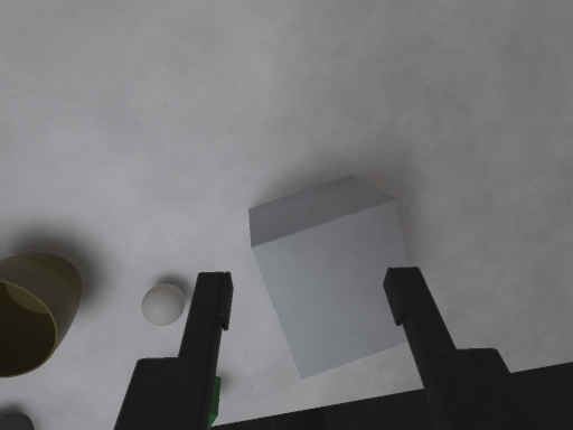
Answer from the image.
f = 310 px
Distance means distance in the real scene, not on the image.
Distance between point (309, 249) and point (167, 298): 6.0 inches
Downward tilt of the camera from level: 70°
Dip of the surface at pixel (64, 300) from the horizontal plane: 85°
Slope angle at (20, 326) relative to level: 74°
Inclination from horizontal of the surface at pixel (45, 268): 79°
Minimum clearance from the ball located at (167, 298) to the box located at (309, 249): 3.5 inches
